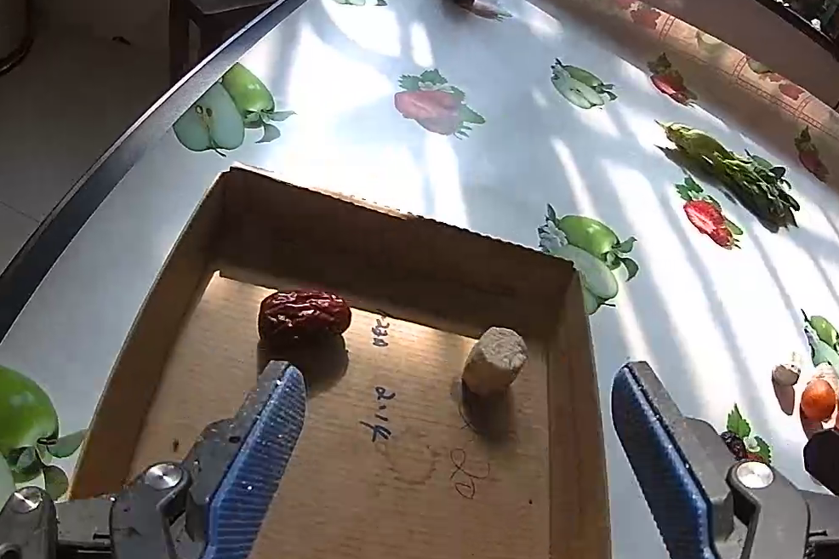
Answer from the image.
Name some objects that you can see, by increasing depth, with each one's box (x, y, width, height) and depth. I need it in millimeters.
- dried red date: [258, 289, 93, 56], 221 mm
- beige cork stopper: [462, 328, 66, 68], 235 mm
- green leafy vegetable: [661, 123, 139, 108], 475 mm

